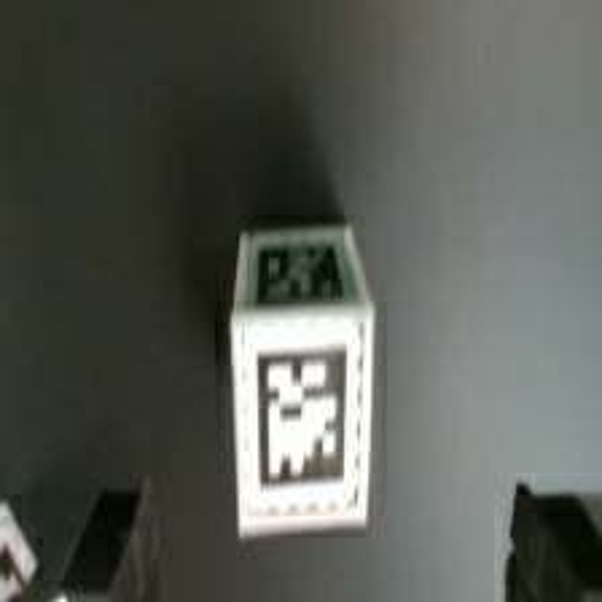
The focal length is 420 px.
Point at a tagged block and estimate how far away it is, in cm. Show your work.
Pixel: (302, 326)
Edges: (235, 381), (369, 381)
Size in pixels = 369 − 235 = 134 px
Real size ≈ 3.0 cm
Depth = focal length × real size ÷ size in pixels = 420 × 3.0 ÷ 134 = 9.4 cm
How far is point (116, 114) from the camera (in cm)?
10.8
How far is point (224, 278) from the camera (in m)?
0.119
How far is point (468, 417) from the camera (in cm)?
13.6
